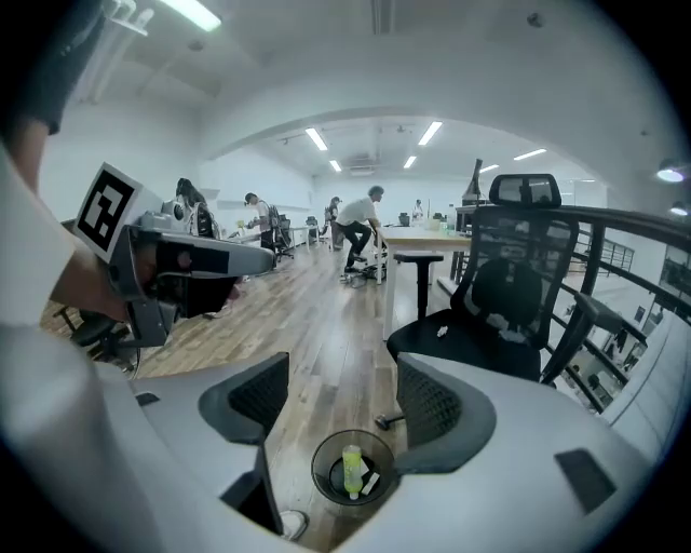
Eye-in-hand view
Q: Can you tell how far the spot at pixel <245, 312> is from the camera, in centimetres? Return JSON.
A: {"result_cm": 163.7}
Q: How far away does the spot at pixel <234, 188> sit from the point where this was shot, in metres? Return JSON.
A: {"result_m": 2.671}
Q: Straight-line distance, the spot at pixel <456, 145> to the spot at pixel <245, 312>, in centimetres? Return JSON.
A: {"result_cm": 620.1}
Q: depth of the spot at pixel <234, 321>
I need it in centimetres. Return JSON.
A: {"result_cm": 147.5}
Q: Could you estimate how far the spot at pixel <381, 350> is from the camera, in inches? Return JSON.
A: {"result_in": 40.9}
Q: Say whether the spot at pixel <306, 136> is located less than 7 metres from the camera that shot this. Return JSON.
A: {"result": true}
